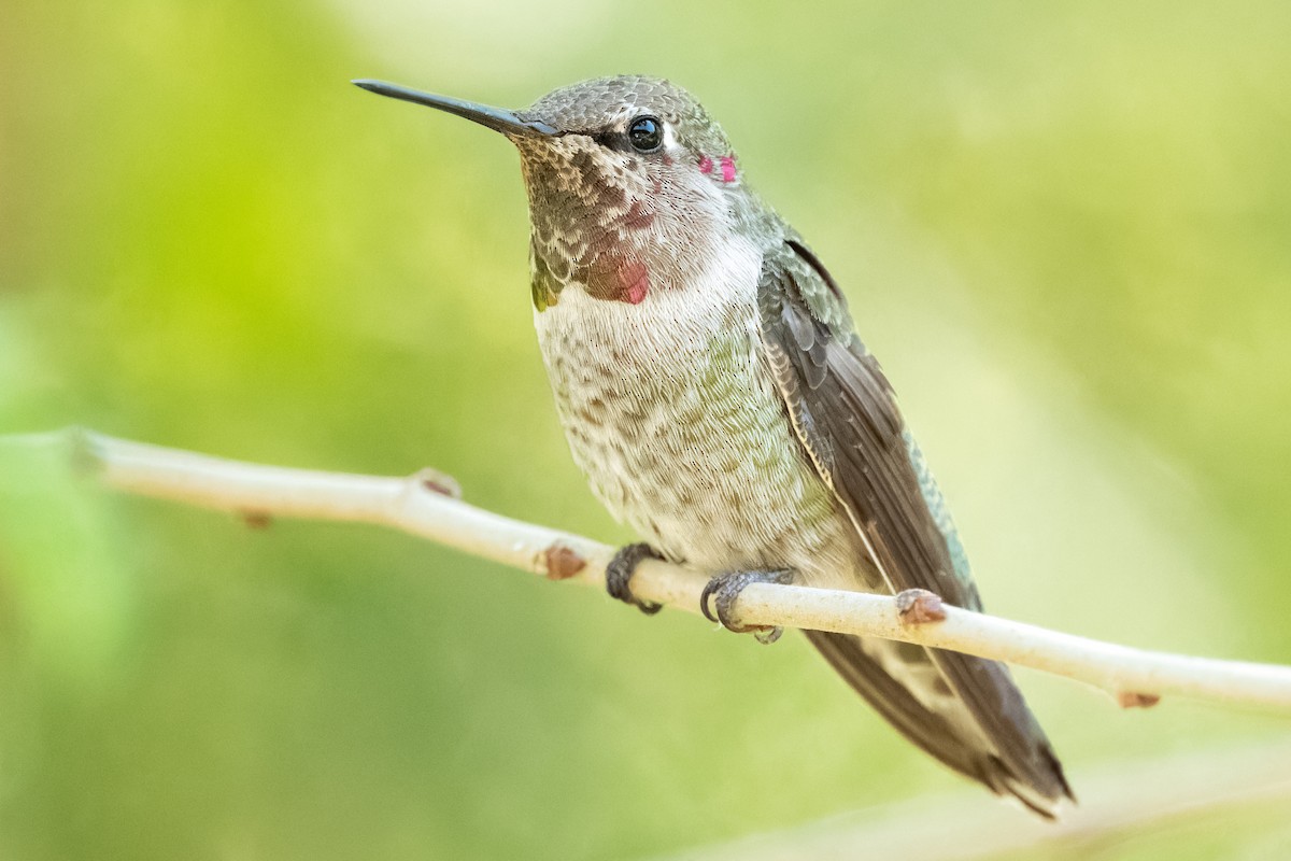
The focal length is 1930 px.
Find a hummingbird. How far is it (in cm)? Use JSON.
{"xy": [741, 401], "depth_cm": 17.4}
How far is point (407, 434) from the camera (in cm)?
21.8
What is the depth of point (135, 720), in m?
0.199
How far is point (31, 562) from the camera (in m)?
0.168
